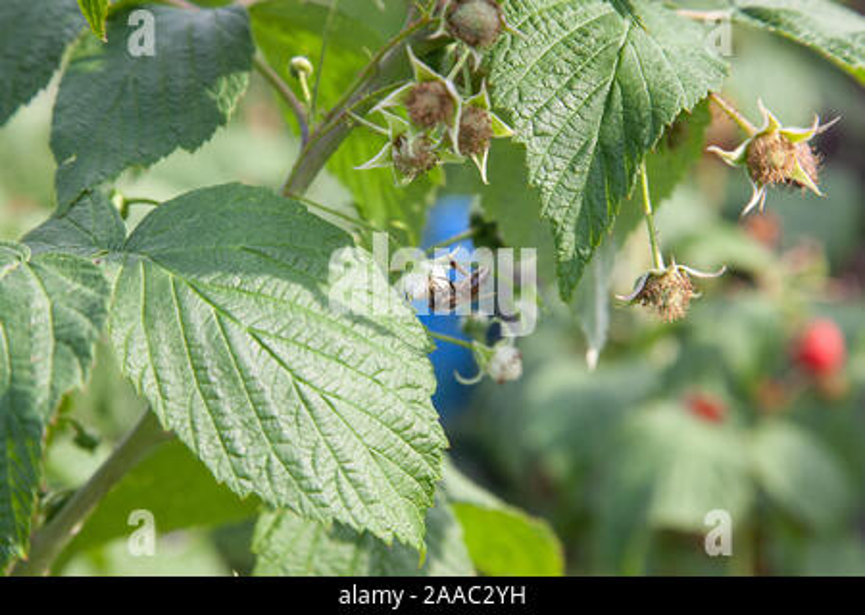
> how far is the unripe raspberry at (781,160) from pixel (656,43) in real life
0.03 metres
> Estimate the camera's range to the unripe raspberry at (781,160).
A) 0.24 metres B) 0.89 metres C) 1.70 metres D) 0.46 metres
A
> What is the depth value of pixel (37,398)?
A) 0.14 metres B) 0.21 metres C) 0.31 metres D) 0.45 metres
B
> From the camera, how far is pixel (8,389)?
A) 0.21 metres B) 0.10 metres
A
> Tell me the distance between pixel (8,389) and pixel (177,123).
A) 0.10 metres B) 0.15 metres C) 0.07 metres
C
> Say whether pixel (177,123) is located less than 0.5 metres from the camera that shot this.
A) No B) Yes
B
> How far back from the lens is pixel (656,43)?
A) 0.24 metres B) 0.12 metres
A
